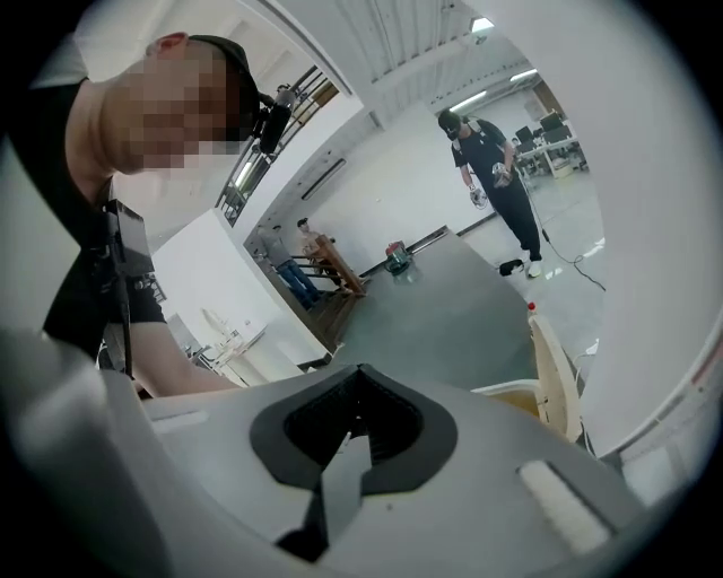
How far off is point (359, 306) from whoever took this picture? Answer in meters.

2.74

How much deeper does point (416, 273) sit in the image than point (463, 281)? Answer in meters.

0.95

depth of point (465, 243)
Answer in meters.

2.12

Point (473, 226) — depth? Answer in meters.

3.10

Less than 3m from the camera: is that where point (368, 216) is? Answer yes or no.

no

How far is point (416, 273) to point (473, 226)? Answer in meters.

2.00

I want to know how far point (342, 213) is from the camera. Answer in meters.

3.69

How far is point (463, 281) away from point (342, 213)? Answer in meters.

3.07

